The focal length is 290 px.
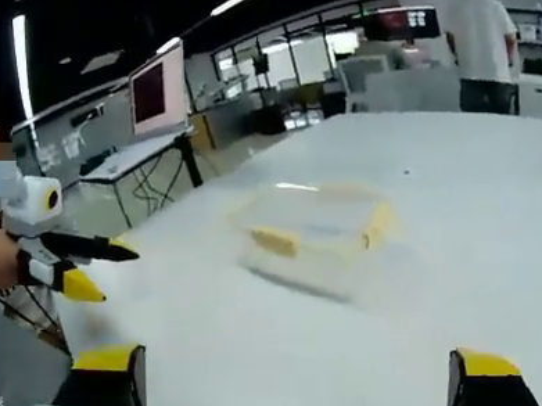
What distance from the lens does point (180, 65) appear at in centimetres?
68.9

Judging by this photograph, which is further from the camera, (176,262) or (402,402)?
(176,262)

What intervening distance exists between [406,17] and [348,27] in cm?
247.2

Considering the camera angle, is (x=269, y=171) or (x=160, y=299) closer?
(x=160, y=299)

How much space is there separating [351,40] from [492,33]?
348.1 centimetres

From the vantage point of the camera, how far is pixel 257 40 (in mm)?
5221

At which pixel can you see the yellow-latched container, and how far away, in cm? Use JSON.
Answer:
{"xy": [318, 226], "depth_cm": 40.8}

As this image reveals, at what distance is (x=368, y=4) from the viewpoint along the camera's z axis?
4214 mm

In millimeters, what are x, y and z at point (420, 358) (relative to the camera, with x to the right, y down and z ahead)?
(120, 124, 191)

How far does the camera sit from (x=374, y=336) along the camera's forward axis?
22.8 cm

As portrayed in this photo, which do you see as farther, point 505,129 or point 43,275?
point 505,129

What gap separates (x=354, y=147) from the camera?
73.5 cm

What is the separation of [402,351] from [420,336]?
2.2 centimetres

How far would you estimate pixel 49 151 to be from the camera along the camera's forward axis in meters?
4.46

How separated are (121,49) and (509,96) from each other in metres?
5.89

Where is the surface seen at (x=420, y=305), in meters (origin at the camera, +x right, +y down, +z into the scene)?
(0.141, 0.096, 0.240)

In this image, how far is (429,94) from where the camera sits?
1.20 metres

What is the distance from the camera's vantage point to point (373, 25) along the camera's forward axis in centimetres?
249.7
